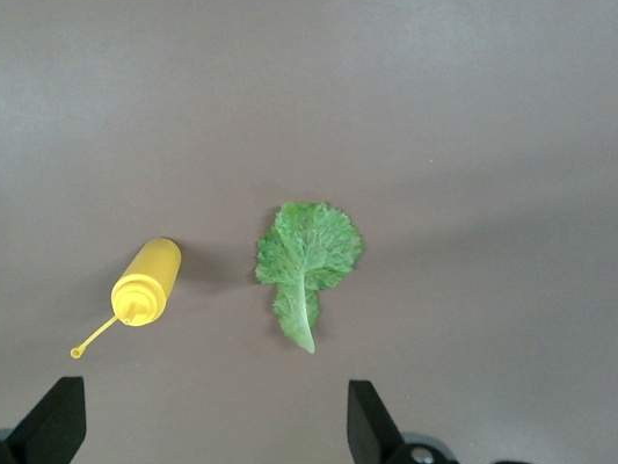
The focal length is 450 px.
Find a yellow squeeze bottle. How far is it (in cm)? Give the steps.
Pixel: (143, 289)
Edge pixels: (111, 291), (154, 320)
Size in pixels = sqrt((154 - 111)^2 + (320 - 291)^2) = 52 px
Real size: about 4.3 cm
Depth = focal length * real size / size in pixels = 450 * 4.3 / 52 = 37.2 cm
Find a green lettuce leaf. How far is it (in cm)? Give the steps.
Pixel: (310, 248)
Edge pixels: (277, 316), (329, 207)
Size in pixels = sqrt((329 - 277)^2 + (316 - 207)^2) = 121 px
Real size: about 14.0 cm
Depth = focal length * real size / size in pixels = 450 * 14.0 / 121 = 52.1 cm
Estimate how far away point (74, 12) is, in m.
0.467
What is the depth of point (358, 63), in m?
0.484
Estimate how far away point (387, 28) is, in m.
0.477
